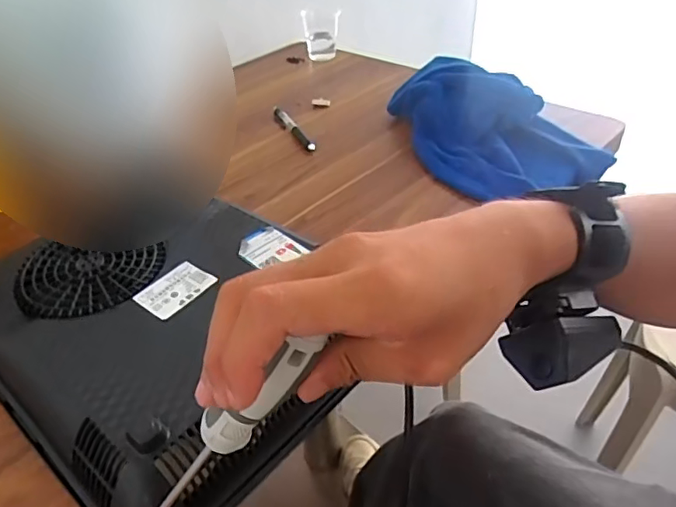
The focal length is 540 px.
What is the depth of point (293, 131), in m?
0.733
